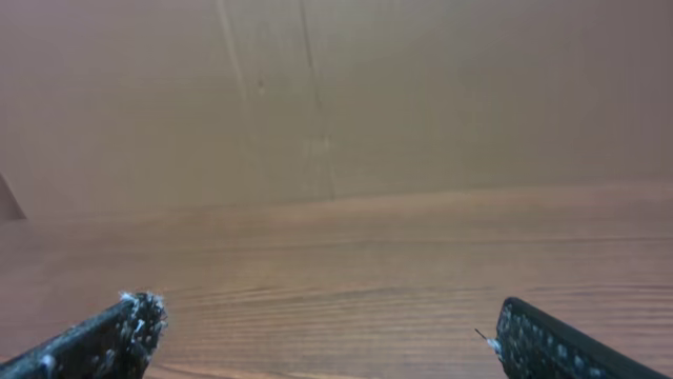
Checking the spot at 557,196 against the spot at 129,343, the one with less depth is the spot at 129,343.
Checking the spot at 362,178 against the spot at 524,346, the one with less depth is the spot at 524,346.
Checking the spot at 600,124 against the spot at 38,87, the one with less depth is the spot at 600,124.
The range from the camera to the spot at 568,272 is 14.4 inches.
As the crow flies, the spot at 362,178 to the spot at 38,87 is 27.4 inches.
